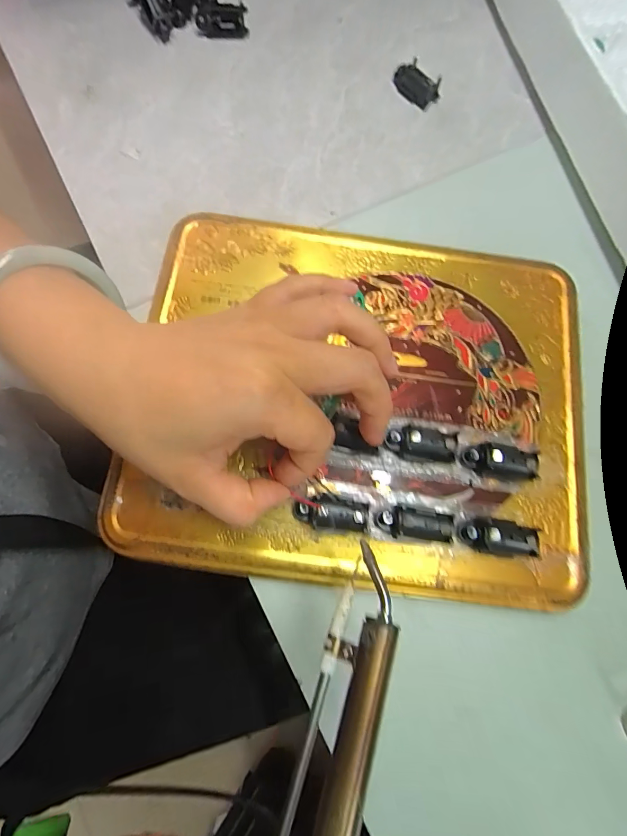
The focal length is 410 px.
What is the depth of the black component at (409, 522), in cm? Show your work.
Opposite edges: (374, 520), (453, 528)
True size ≈ 3.8 cm
Size in the image = √((453 − 374)² + (528 − 520)²) = 79 px
Distance = focal length × true size ÷ size in the image = 410 × 3.8 ÷ 79 = 19.7 cm
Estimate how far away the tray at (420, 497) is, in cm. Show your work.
Opposite edges: (106, 474), (589, 545)
True size ≈ 25.6 cm
Size in the image = √((589 − 106)² + (545 − 474)²) = 488 px
Distance = focal length × true size ÷ size in the image = 410 × 25.6 ÷ 488 = 21.5 cm
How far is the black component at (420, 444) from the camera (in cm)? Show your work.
Opposite edges: (385, 438), (456, 450)
True size ≈ 3.6 cm
Size in the image = √((456 − 385)² + (450 − 438)²) = 72 px
Distance = focal length × true size ÷ size in the image = 410 × 3.6 ÷ 72 = 20.5 cm
